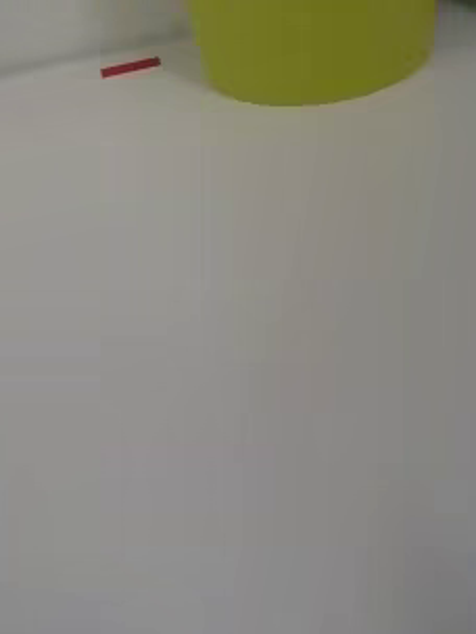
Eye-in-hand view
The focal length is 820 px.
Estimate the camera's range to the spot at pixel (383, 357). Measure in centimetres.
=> approx. 33.4 centimetres
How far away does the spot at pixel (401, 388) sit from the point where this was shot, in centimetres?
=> approx. 32.0 centimetres
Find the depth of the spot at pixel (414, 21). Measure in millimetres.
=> approx. 512 millimetres
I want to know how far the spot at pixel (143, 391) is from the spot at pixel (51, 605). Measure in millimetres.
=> approx. 98 millimetres
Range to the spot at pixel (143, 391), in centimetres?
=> approx. 33.9 centimetres
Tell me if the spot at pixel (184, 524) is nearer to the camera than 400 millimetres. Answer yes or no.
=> yes
